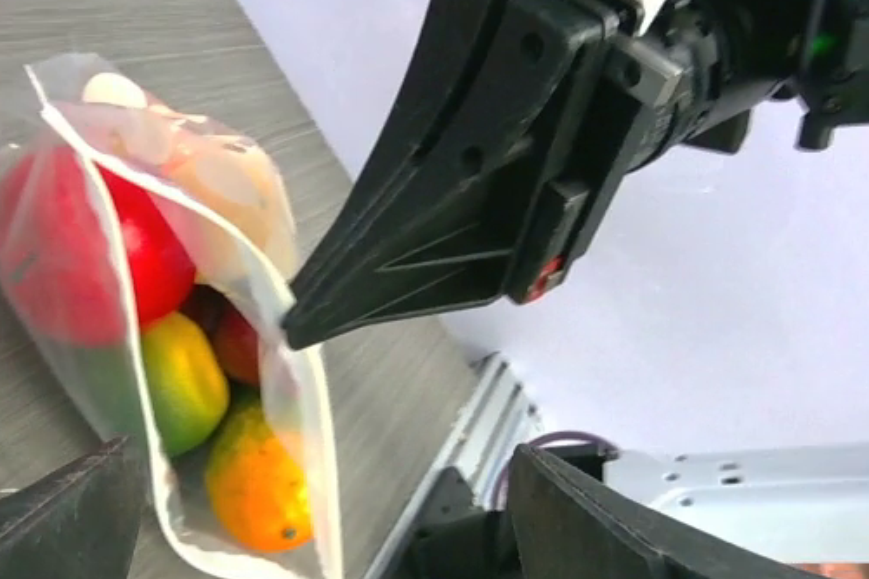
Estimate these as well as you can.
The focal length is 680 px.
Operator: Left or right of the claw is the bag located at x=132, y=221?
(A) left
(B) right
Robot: (A)
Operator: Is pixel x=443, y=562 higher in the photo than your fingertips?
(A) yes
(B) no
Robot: (B)
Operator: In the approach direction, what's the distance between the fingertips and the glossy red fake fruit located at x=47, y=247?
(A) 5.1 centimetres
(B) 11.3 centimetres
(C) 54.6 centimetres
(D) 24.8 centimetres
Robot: (B)
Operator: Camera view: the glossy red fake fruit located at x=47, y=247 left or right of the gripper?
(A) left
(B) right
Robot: (A)
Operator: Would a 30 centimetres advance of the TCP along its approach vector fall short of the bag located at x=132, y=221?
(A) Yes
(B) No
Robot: (B)
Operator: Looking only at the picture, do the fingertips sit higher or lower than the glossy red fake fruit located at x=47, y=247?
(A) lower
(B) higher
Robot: (A)
